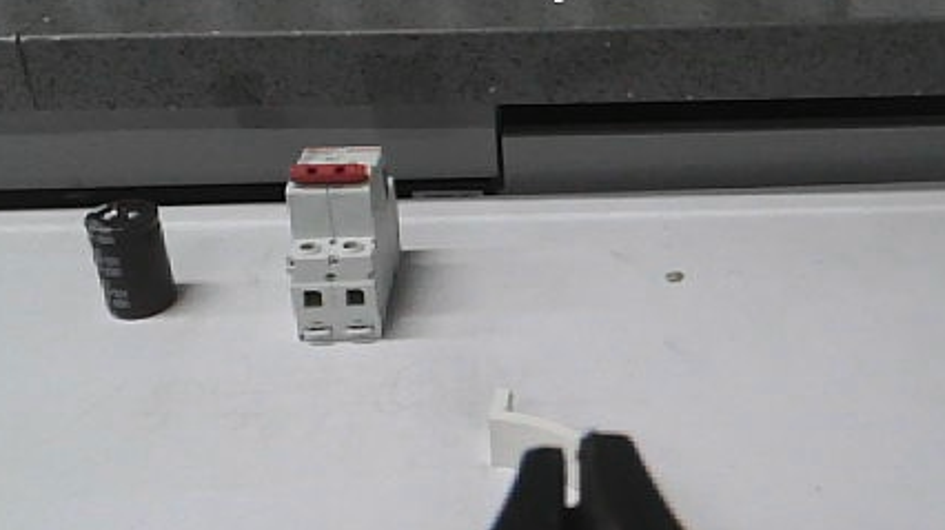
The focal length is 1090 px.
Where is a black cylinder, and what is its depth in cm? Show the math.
Location: (134, 260)
Endpoints: (116, 200), (146, 318)
Span in pixels = √((146 − 116)² + (318 − 200)²) = 122 px
True span ≈ 5.4 cm
Distance from the camera = focal length × true span / span in pixels = 1090 × 5.4 / 122 = 48.2 cm
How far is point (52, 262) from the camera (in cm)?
53.9
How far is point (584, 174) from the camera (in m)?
0.591
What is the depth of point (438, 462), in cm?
39.9
